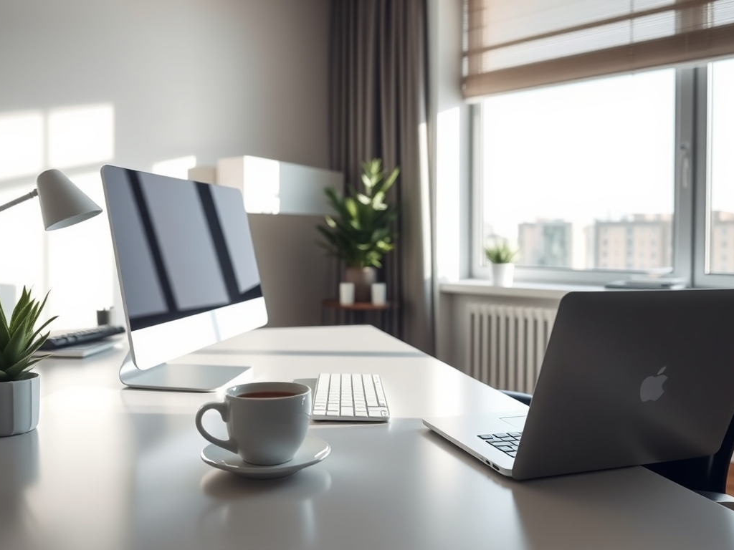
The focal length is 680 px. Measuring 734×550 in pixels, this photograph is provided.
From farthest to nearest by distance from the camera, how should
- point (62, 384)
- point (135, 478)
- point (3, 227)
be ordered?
point (3, 227) → point (62, 384) → point (135, 478)

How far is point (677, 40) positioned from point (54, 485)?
295 cm

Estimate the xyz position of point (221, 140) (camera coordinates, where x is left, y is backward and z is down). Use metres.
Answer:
(0.71, -3.30, -0.66)

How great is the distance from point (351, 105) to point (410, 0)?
0.62 meters

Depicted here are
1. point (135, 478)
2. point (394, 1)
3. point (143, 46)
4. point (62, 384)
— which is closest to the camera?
point (135, 478)

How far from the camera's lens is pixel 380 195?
338 centimetres

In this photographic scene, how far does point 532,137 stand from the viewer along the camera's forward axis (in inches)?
139

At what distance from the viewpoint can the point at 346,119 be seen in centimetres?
382

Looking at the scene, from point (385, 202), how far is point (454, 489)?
294 centimetres

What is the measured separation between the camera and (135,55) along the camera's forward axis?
2899mm

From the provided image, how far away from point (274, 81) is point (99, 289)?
1.48m

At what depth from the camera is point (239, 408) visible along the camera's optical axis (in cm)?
77

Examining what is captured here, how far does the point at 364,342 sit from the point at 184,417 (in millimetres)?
797

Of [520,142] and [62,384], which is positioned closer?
[62,384]

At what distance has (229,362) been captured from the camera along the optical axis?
4.96 ft

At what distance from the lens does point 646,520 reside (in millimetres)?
682

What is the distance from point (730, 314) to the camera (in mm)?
800

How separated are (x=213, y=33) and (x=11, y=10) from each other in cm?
101

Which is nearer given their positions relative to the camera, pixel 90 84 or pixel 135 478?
pixel 135 478

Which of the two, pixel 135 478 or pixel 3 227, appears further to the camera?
pixel 3 227

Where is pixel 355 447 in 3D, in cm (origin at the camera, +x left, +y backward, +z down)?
(1, -91, 23)

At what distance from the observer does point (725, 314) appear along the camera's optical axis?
0.80 m

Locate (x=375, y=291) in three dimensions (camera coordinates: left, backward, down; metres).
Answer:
(-0.04, -3.39, 0.08)
